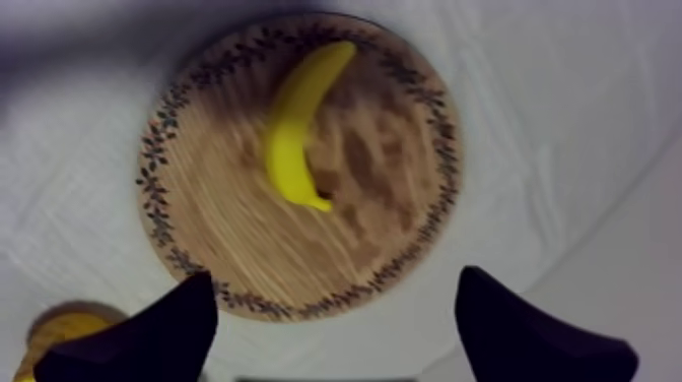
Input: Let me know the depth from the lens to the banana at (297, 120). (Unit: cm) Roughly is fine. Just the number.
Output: 28
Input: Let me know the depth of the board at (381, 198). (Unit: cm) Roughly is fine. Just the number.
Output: 37
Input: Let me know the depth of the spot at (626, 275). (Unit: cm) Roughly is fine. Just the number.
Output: 45
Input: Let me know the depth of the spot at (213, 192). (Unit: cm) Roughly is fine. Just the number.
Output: 32
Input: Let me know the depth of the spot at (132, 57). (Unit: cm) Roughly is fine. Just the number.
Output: 25
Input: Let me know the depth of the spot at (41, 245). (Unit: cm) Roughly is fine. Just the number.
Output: 29
